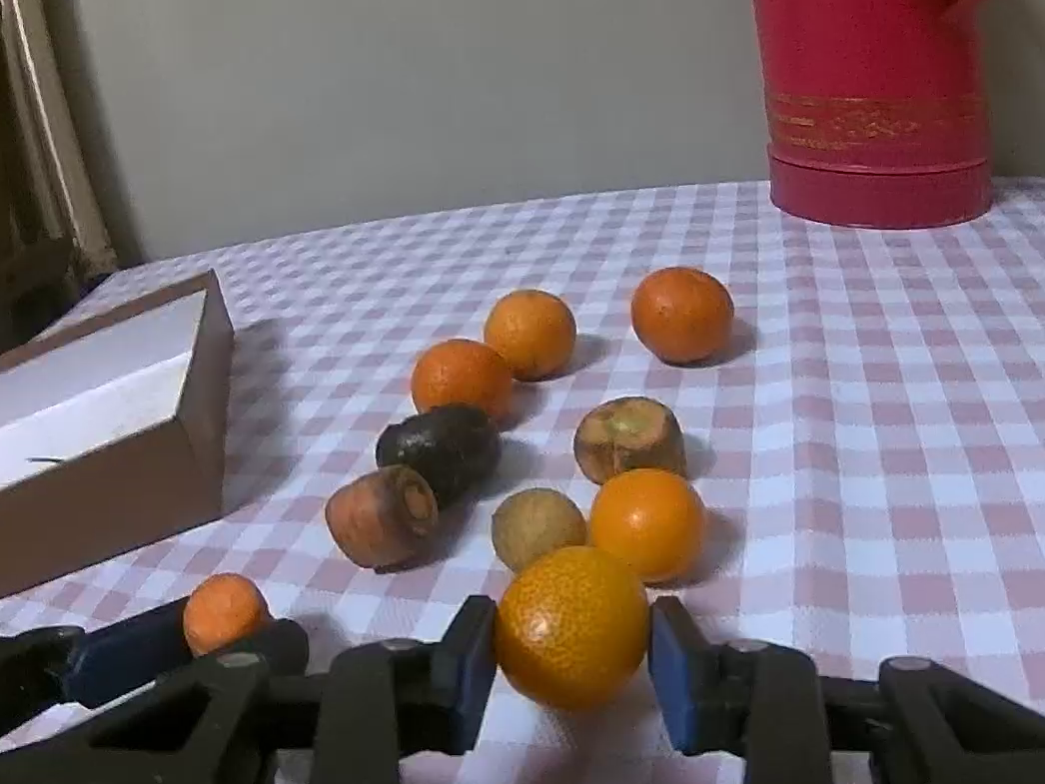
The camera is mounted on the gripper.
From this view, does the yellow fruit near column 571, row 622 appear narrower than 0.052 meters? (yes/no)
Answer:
Yes.
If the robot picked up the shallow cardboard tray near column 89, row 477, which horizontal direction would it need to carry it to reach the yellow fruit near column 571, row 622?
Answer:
right
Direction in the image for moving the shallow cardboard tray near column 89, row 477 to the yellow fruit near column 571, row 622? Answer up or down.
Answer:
down
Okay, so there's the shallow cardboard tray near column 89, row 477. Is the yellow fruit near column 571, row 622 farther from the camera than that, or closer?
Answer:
closer
